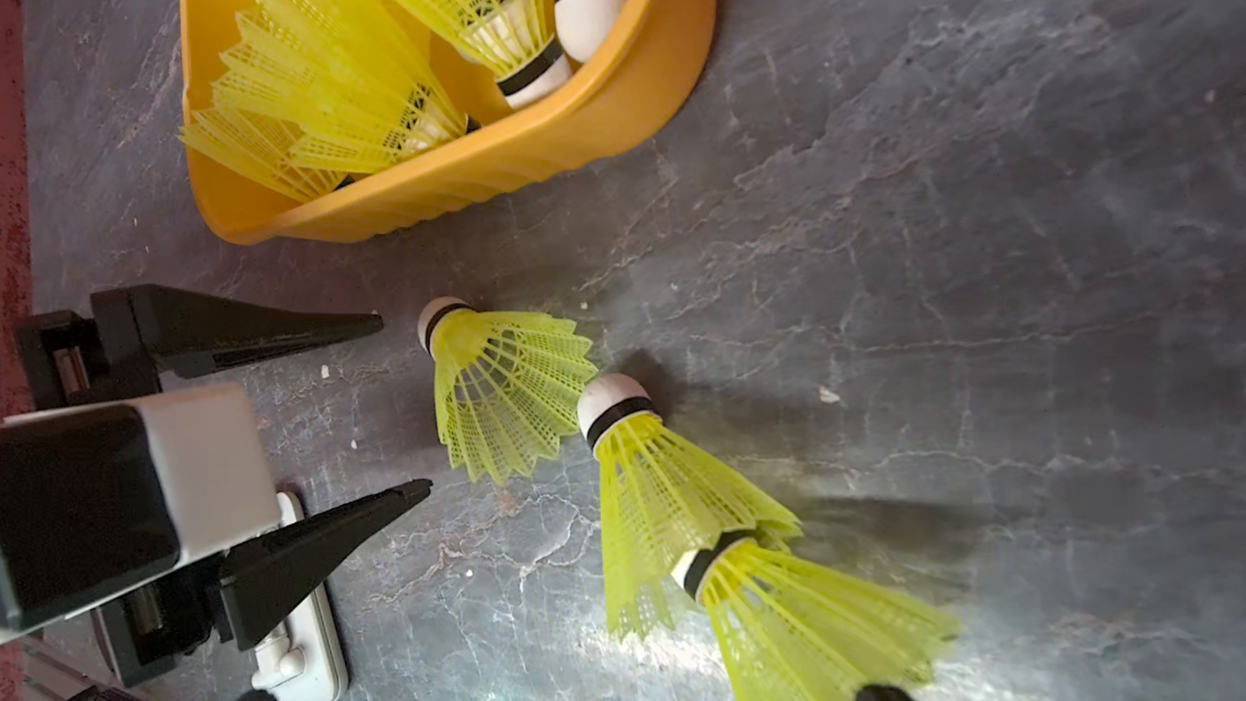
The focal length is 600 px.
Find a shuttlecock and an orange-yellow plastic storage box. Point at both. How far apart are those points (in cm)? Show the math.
Shuttlecock: pixel (514, 367), depth ≈ 24.0 cm
Orange-yellow plastic storage box: pixel (608, 109), depth ≈ 17.9 cm
Difference across the image ≈ 7.8 cm
Depth difference = 24.0 - 17.9 = 6.1 cm
Straight-line distance = √(difference across the image² + depth difference²) = √(7.8² + 6.1²) = 9.9 cm
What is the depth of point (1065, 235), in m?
0.157
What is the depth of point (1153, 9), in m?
0.147
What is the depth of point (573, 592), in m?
0.243
